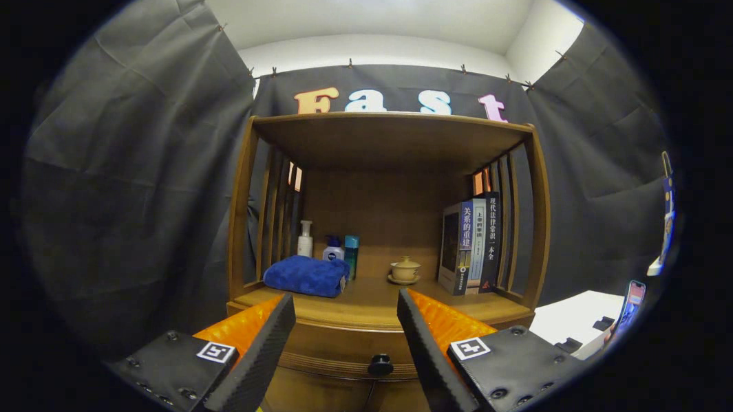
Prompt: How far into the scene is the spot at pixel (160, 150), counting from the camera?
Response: 18.8 inches

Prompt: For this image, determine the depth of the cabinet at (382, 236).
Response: 29.5 inches

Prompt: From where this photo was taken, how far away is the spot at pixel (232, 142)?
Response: 34.9 inches

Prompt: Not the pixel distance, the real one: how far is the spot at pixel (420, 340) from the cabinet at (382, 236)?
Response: 26.3 inches

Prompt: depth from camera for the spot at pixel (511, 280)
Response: 17.9 inches

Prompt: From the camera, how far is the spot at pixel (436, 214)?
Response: 29.4 inches

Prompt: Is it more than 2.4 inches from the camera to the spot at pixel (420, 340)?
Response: yes

